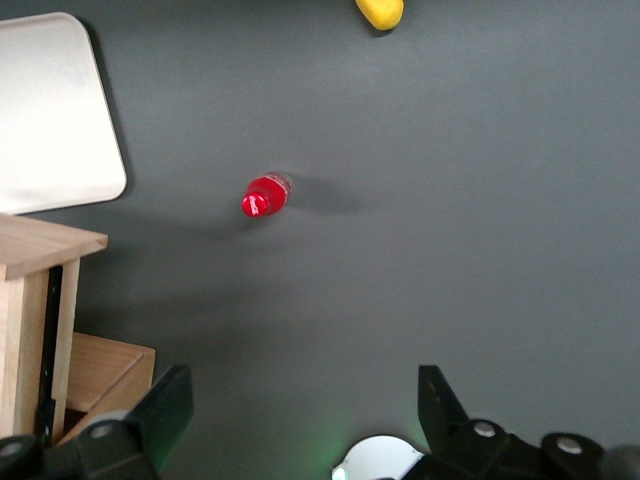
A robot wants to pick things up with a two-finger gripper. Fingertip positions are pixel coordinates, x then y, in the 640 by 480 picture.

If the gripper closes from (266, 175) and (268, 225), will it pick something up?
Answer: Yes

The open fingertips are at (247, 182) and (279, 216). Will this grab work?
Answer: Yes

